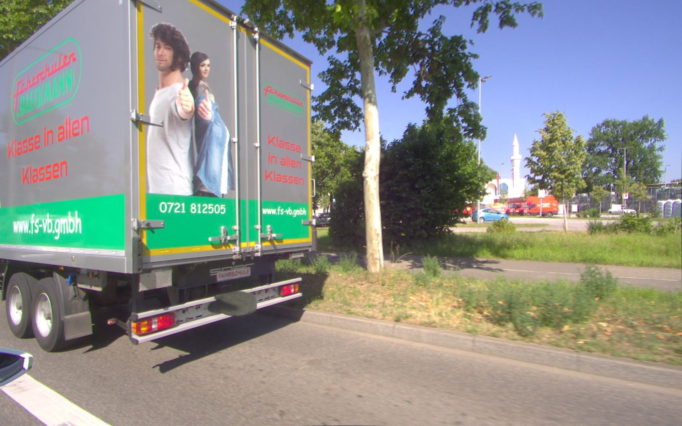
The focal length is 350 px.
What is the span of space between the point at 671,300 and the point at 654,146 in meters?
99.3

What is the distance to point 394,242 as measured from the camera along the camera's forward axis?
533 inches

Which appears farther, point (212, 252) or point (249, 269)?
point (249, 269)

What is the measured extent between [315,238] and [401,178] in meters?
8.52

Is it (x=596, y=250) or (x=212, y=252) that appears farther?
(x=596, y=250)

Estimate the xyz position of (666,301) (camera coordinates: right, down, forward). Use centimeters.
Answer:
(528, 128, 565)

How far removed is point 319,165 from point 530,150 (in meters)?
17.8

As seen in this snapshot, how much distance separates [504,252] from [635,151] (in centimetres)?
9294

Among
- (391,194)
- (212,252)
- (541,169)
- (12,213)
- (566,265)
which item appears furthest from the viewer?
(541,169)

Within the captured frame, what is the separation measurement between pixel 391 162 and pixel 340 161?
39.2 feet

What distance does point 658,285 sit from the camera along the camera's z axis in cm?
719

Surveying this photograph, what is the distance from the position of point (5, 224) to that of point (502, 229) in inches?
714

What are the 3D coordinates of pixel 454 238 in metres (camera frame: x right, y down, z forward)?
(4.89, 0.78, 15.12)

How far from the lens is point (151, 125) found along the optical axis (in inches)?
113

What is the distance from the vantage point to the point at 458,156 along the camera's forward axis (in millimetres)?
13882

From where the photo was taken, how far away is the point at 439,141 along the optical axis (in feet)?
46.3

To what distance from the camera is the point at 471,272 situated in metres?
9.18

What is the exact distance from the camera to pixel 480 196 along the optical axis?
14647 millimetres

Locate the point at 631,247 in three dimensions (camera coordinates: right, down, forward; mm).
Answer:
(8745, 815, 10505)

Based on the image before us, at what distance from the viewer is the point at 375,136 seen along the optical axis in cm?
674

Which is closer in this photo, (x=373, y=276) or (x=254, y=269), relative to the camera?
(x=254, y=269)

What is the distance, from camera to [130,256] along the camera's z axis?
294 cm

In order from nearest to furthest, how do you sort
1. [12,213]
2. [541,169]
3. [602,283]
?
[12,213]
[602,283]
[541,169]
